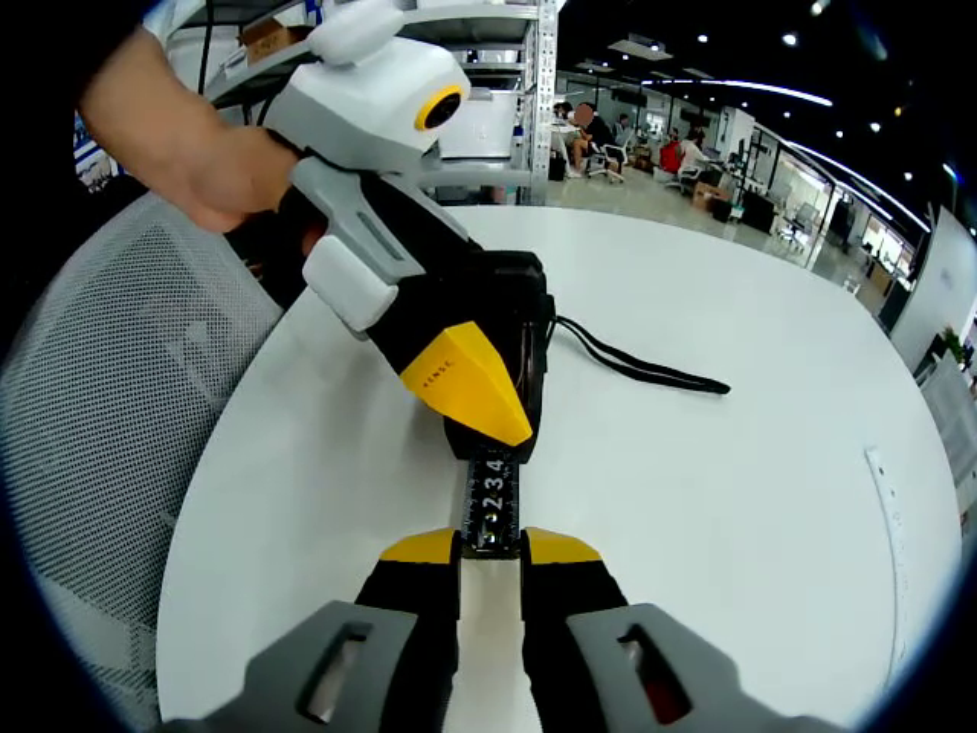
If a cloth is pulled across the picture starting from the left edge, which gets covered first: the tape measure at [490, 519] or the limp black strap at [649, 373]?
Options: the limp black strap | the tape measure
the tape measure
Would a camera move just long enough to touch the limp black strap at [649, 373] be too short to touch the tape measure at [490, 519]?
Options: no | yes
no
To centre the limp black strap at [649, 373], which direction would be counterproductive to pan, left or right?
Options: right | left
left
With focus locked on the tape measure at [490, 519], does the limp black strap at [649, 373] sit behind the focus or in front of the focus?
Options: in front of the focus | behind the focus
behind the focus
